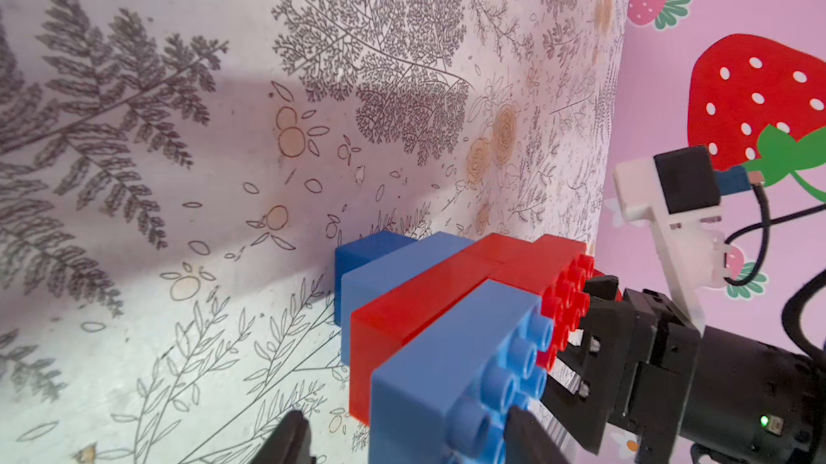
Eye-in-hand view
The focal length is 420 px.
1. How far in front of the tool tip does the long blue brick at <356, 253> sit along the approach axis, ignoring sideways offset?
7.2 centimetres
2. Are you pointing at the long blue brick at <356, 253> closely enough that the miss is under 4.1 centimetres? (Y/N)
Y
